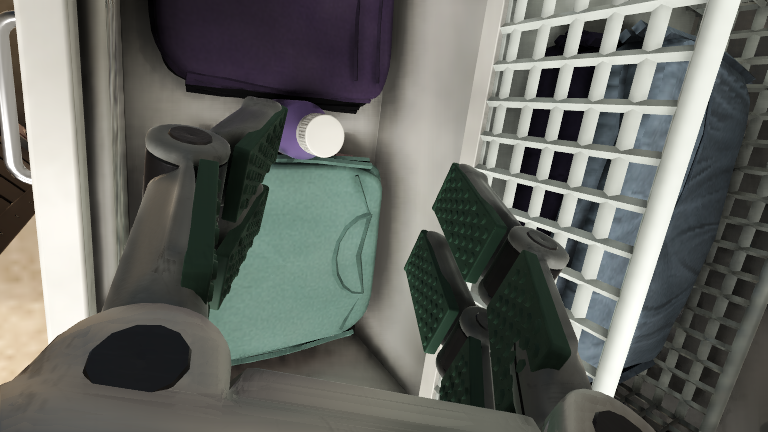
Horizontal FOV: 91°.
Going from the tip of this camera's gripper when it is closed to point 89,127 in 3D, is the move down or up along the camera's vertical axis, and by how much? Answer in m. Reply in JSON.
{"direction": "up", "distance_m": 0.043}

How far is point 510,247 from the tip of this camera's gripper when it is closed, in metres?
0.054

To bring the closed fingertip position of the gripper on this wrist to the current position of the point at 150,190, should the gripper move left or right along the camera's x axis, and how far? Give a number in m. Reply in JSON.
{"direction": "left", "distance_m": 0.032}

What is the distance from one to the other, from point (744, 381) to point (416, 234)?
37.9cm

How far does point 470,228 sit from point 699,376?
1.447ft

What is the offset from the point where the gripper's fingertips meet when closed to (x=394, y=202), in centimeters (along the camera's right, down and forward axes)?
(2.4, -1.7, 33.8)

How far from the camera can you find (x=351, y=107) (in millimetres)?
438

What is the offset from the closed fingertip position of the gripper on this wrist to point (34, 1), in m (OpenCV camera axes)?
(-0.122, -0.082, 0.014)

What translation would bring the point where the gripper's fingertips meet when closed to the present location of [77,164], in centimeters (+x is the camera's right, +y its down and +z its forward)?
(-12.2, -2.3, 3.5)

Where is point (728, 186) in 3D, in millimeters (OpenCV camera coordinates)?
(308, -26, 337)

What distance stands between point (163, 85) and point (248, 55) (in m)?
0.091

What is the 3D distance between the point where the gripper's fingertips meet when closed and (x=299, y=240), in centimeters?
27.7

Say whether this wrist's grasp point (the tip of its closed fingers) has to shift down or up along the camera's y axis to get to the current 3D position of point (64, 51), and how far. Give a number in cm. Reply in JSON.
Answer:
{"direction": "up", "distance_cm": 6.6}

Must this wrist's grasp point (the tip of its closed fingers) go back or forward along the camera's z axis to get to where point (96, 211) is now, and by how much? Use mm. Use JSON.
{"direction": "forward", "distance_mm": 64}

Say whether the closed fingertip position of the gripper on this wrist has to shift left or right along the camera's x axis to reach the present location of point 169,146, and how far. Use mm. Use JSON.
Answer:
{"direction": "left", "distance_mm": 31}

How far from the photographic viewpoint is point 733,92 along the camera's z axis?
11.33 inches

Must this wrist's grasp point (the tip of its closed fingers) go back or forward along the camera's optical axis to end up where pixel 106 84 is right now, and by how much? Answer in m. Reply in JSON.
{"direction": "forward", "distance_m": 0.054}

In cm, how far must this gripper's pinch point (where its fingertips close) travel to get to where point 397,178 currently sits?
33.6

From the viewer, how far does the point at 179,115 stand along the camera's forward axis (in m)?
0.374

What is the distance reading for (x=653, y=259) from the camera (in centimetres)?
18.7
